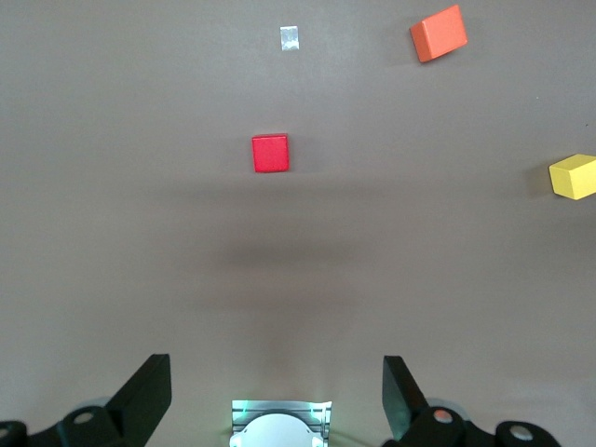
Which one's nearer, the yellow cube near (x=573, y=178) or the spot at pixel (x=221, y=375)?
yellow cube near (x=573, y=178)
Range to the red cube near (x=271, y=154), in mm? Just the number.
507
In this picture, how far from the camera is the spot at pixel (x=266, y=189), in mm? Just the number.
574
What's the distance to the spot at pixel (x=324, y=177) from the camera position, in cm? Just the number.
57.0
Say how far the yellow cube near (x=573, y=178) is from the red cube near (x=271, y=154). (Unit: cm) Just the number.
44.8
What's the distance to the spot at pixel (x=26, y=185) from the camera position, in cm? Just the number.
56.3
